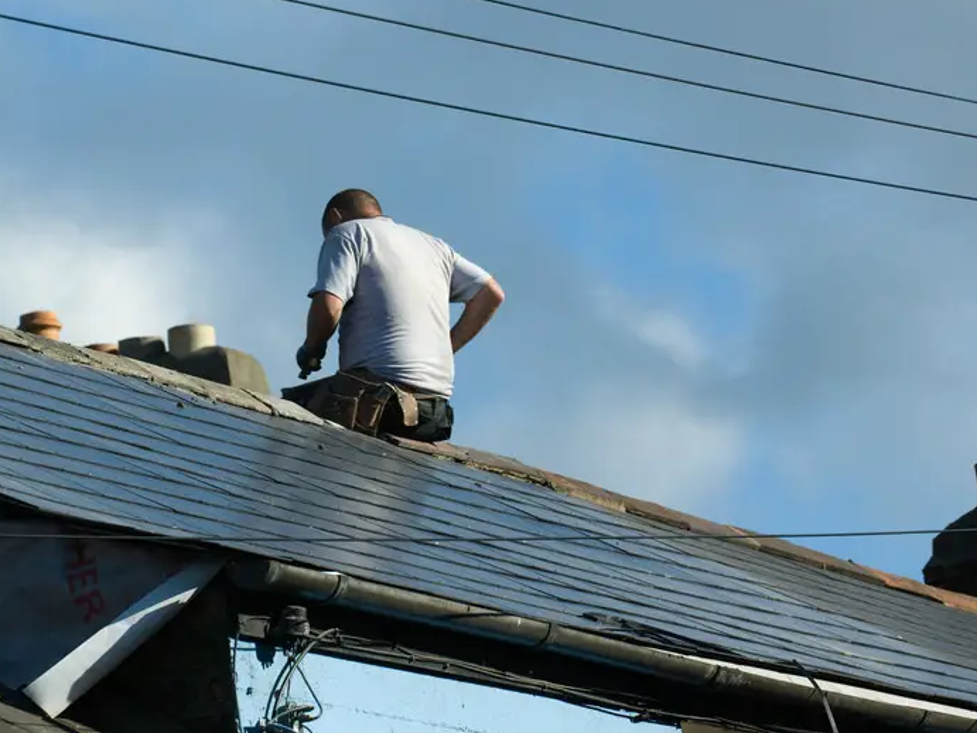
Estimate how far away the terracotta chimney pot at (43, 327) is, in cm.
2976.7
